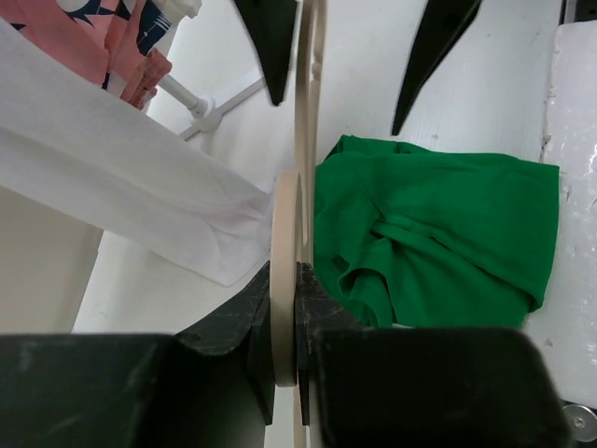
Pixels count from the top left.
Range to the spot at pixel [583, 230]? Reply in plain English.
Its depth is about 14.2 in.

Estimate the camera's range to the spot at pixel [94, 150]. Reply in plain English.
The depth is 14.1 in.

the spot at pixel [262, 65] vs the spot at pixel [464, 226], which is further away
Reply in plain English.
Looks like the spot at pixel [464, 226].

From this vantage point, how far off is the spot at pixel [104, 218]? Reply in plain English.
Estimated at 18.4 in.

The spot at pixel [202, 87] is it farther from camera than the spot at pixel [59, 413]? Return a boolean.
true

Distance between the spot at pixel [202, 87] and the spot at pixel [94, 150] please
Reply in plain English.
Estimated: 15.1 in.

